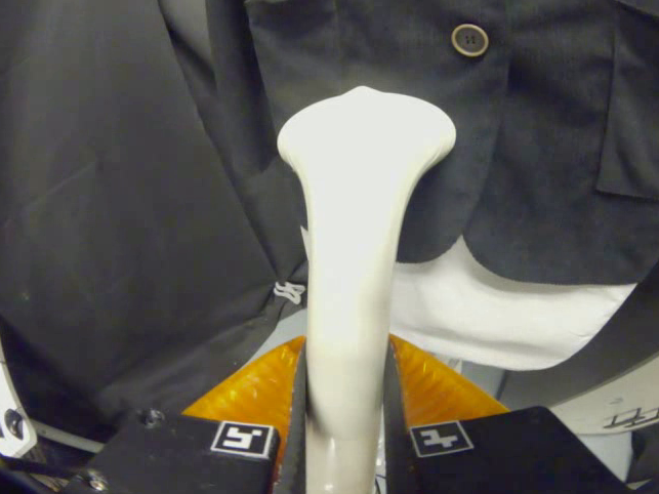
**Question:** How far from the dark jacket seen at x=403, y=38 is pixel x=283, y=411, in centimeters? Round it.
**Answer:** approx. 21 cm

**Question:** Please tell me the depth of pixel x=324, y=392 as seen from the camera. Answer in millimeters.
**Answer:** approx. 111 mm

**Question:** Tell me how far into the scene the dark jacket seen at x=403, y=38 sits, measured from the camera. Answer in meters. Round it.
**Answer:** approx. 0.15 m

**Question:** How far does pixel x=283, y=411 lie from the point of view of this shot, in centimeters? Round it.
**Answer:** approx. 9 cm

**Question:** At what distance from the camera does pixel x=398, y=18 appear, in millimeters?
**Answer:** approx. 141 mm

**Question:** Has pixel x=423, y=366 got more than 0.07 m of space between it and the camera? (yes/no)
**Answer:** yes

